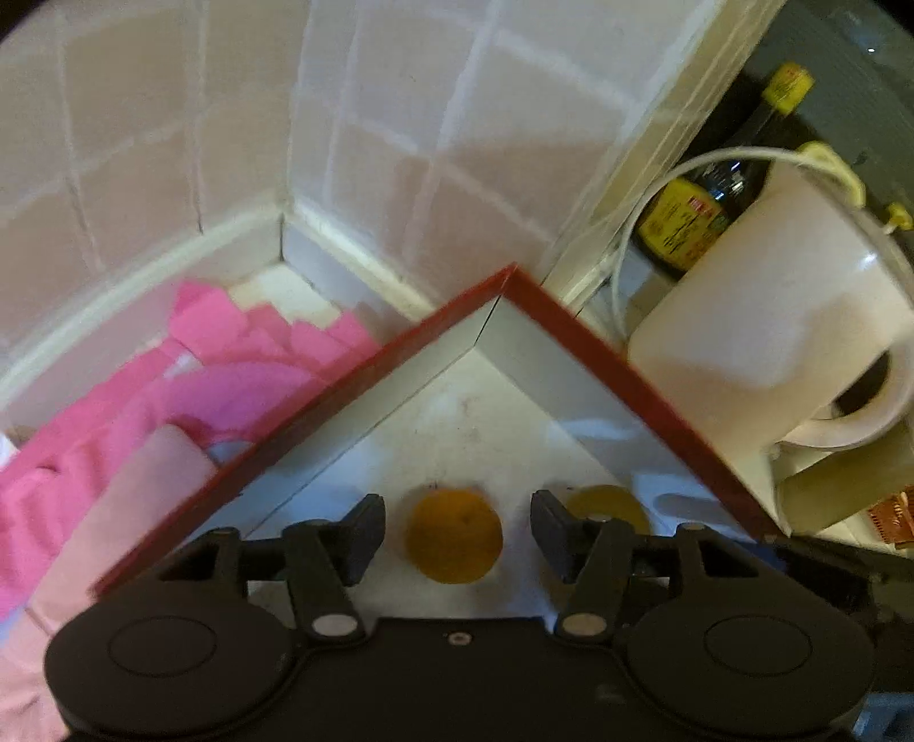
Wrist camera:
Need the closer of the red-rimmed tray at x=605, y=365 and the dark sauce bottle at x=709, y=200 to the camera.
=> the red-rimmed tray
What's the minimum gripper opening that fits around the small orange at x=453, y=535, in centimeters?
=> about 4.1 cm
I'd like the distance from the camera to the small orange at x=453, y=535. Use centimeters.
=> about 16.3 cm
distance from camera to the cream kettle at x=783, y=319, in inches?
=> about 8.1 in
